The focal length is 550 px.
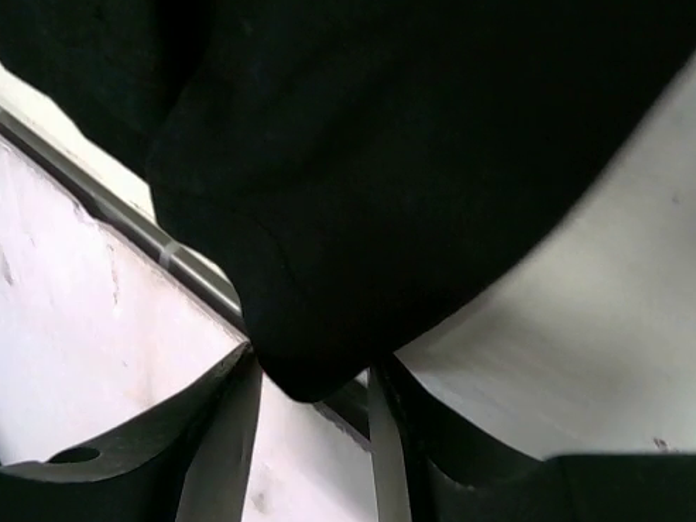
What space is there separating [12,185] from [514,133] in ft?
0.643

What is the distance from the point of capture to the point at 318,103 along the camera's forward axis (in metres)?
0.114

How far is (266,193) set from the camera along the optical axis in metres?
0.131

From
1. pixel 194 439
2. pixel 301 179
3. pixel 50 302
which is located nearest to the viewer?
pixel 194 439

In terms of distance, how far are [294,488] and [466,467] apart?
138 mm

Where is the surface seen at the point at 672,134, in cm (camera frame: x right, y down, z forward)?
(5.1, -2.0, 8.8)

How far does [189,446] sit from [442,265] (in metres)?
0.064

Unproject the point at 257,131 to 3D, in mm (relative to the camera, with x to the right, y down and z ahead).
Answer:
(-20, -28, 123)

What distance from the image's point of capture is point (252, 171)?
127 millimetres

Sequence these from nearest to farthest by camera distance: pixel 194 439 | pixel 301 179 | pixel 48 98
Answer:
pixel 194 439 → pixel 301 179 → pixel 48 98

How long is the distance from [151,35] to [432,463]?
106 millimetres

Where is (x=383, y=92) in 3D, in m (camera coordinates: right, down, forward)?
(0.007, -0.032, 0.108)

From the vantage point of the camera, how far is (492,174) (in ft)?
0.345

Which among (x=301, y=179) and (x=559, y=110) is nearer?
(x=559, y=110)

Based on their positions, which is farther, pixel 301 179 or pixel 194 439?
pixel 301 179

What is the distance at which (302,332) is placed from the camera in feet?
0.447

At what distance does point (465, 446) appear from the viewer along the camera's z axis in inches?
3.10

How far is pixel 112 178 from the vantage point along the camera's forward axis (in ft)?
0.593

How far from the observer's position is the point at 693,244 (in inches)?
3.64

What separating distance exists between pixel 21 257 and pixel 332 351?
175mm

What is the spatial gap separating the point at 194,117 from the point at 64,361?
193 millimetres

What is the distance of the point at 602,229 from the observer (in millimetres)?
100
